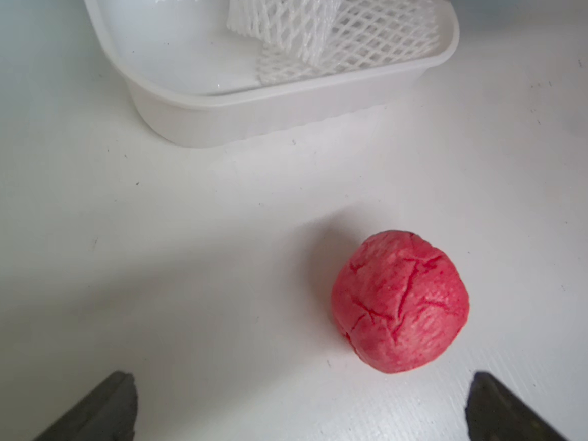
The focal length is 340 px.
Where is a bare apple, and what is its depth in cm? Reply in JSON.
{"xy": [400, 302], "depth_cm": 16.5}
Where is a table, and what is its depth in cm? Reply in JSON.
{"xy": [29, 236], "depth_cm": 17.7}
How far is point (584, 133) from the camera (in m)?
0.367
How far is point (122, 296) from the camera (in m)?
0.181
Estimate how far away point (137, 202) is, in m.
0.199
